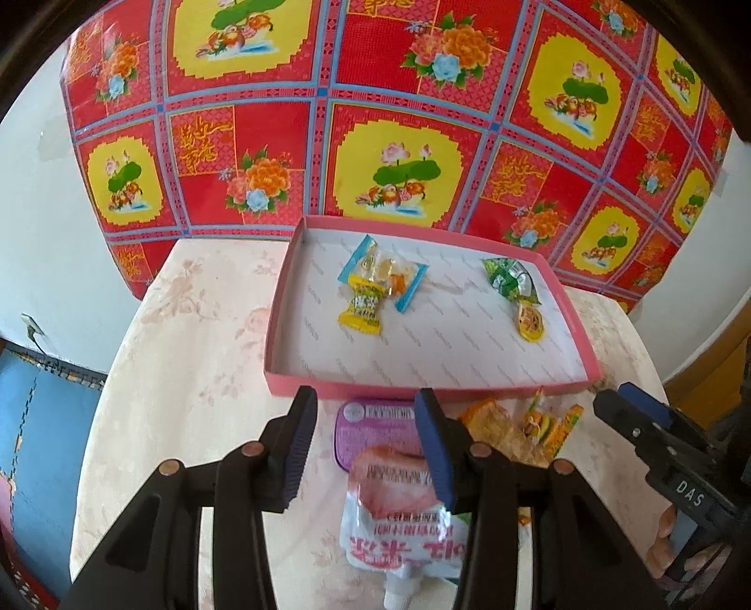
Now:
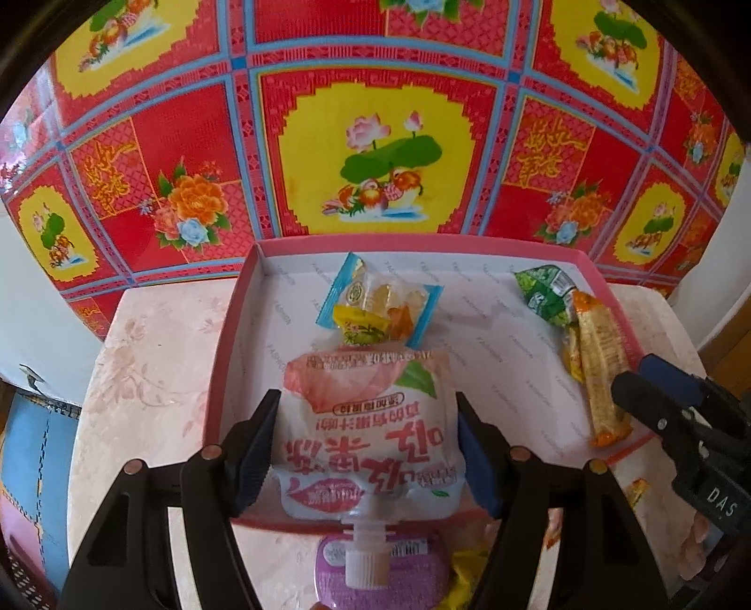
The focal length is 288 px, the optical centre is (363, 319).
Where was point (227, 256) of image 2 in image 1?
[277, 223]
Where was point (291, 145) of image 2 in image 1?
[344, 154]
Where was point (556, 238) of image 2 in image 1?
[520, 242]
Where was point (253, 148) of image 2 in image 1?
[319, 149]
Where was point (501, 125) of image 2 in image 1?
[482, 158]
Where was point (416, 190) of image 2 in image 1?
[420, 196]
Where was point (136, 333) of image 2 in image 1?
[194, 269]
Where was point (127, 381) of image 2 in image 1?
[185, 301]
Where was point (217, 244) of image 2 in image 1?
[273, 212]
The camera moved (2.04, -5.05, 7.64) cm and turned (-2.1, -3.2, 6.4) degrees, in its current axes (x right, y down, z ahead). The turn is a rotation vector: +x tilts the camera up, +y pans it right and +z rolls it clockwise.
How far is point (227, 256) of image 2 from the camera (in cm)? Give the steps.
Match in image 1: (277, 223)
Lens distortion: too large to triangulate
Depth by eye: about 19.7 cm
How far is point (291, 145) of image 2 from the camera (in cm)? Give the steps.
Match in image 1: (344, 154)
Lens distortion: too large to triangulate
Depth by eye: about 13.7 cm
